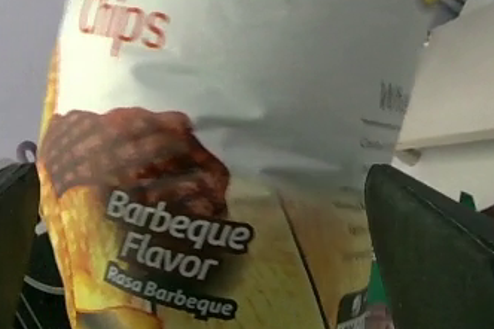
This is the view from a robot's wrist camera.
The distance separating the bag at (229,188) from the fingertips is 0.012 metres.
